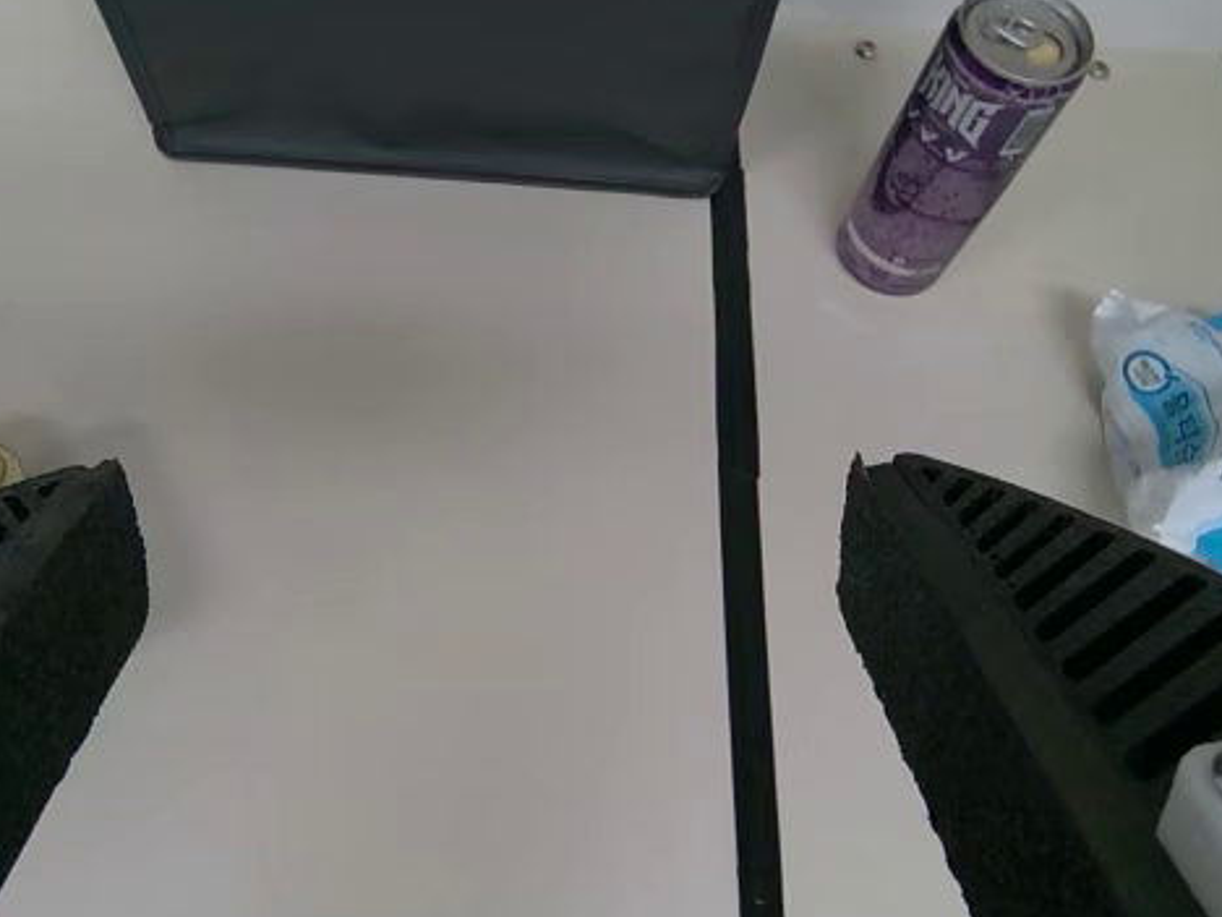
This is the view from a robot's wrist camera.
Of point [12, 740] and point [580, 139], point [12, 740] is higher.
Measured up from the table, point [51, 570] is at 34 centimetres.
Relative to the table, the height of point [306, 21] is 10 centimetres.
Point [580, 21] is 11 centimetres above the table.
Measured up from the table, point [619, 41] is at 10 centimetres.
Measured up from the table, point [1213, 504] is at 5 centimetres.
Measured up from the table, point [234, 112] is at 3 centimetres.
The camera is 44 centimetres above the table.
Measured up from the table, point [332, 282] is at 0 centimetres.
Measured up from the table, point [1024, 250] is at 0 centimetres.
